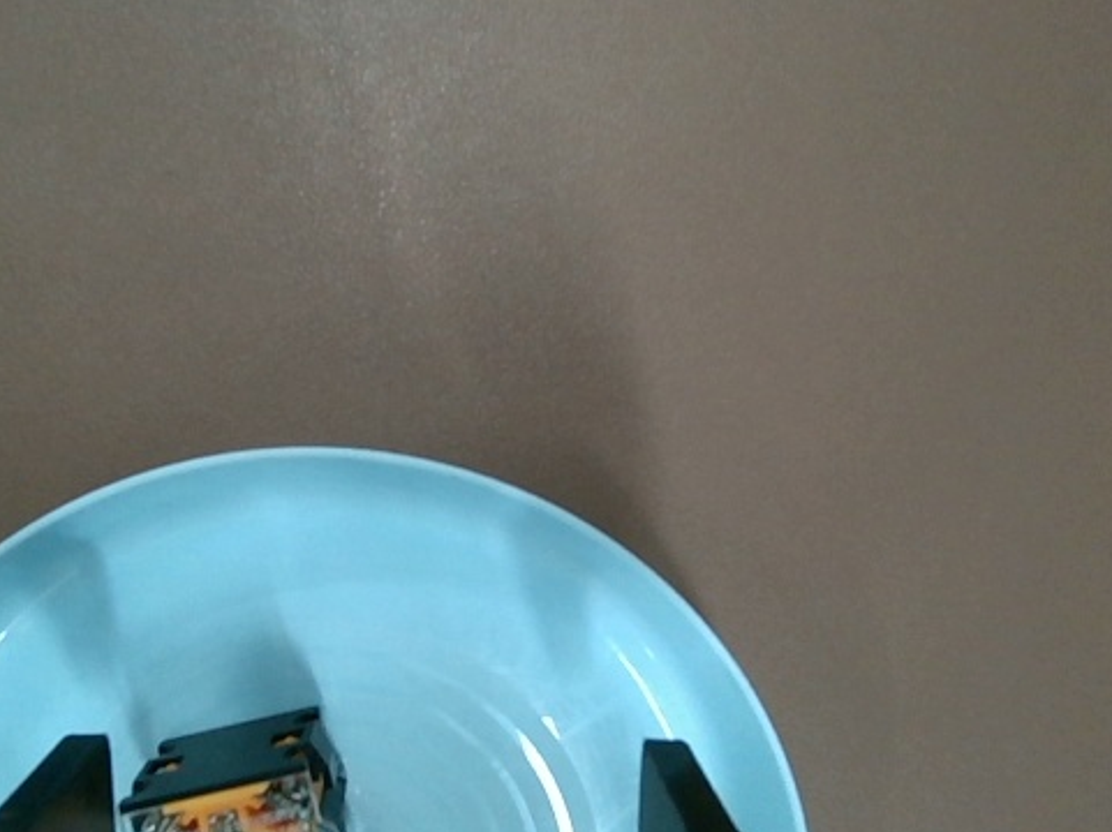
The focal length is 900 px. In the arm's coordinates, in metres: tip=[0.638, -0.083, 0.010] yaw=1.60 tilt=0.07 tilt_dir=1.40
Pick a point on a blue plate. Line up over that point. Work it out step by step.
Blue plate: at (488, 652)
Going straight down, the gripper lands at: (376, 758)
Error right in the picture ≈ 0.023 m
Error up in the picture ≈ 0.021 m
Picture right, in the arm's axes = (cos(yaw), sin(yaw)) = (cos(1.60), sin(1.60)) = (-0.029, 1.000)
Picture up, in the arm's axes = (-sin(yaw), cos(yaw)) = (-1.000, -0.029)
Move = error right × picture right + error up × picture up = 0.023 × (-0.029, 1.000) + 0.021 × (-1.000, -0.029) = (-0.022, 0.022) m
Goal = tip + move = (0.638, -0.083) + (-0.022, 0.022) = (0.616, -0.061) m
Length of the move = √((-0.022)² + 0.022²) = 0.031 m
Already lined up (within 0.02 m)? 0.031 ≥ 0.02, so no
